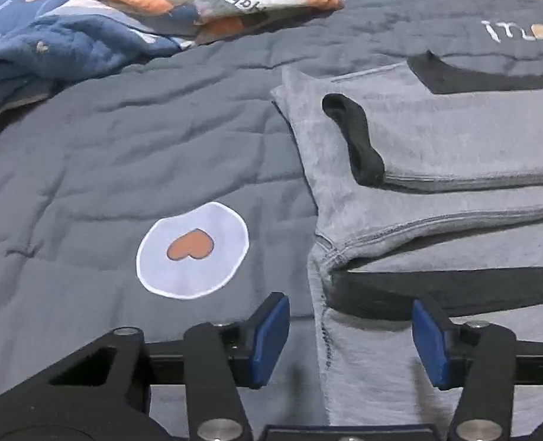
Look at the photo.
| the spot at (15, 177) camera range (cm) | 32 |
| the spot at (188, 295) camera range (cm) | 23 |
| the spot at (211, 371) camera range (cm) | 8 |
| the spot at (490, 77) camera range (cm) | 38 |
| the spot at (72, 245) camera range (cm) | 26 |
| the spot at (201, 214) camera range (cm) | 27 |
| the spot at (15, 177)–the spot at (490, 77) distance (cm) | 45 |
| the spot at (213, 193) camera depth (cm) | 29 |
